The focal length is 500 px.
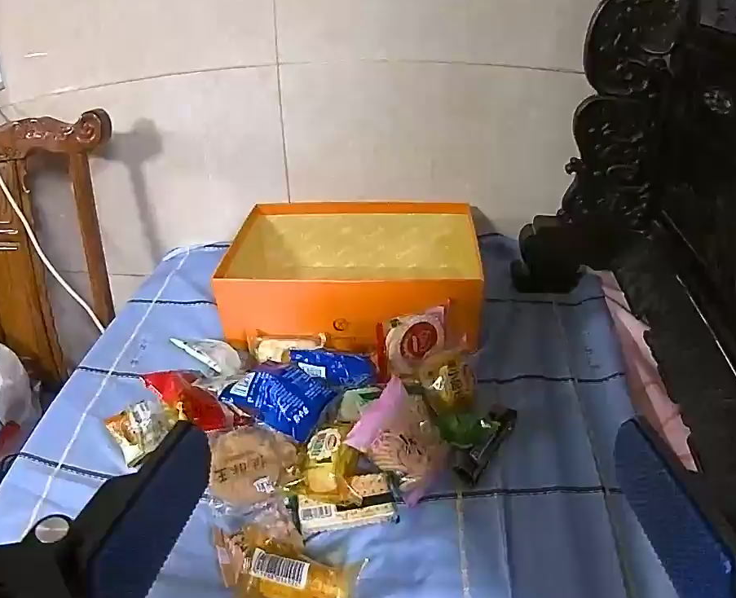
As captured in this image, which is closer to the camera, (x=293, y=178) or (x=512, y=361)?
(x=512, y=361)

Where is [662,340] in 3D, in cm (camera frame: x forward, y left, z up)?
(51.6, -34.4, -5.2)

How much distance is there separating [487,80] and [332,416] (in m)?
0.499

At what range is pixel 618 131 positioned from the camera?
0.574 meters

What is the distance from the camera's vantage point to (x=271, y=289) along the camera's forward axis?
590 mm

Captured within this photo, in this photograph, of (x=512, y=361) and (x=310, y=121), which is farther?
(x=310, y=121)

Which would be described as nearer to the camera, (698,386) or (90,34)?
(698,386)

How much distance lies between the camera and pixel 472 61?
63.9 centimetres

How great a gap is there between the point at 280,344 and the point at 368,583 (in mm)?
313

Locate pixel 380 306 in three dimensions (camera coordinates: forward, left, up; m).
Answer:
(0.592, -0.014, -0.009)

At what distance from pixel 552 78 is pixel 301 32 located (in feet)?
1.212

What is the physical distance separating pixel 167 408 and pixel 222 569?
200 mm

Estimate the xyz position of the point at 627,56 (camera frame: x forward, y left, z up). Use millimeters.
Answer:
(514, -320, 305)

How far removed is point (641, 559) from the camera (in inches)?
14.54

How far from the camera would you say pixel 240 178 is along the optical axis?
80.3cm

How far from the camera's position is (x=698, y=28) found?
0.447 m

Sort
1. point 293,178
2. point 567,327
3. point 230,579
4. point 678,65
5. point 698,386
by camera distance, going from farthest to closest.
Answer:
point 293,178 > point 567,327 > point 678,65 > point 698,386 > point 230,579

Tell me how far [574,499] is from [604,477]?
4.6 cm

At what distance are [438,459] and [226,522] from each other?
0.219 meters

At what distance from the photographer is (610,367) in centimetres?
57.9

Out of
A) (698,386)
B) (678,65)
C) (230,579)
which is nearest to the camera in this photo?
(230,579)

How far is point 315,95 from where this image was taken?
705mm

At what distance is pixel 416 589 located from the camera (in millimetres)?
380
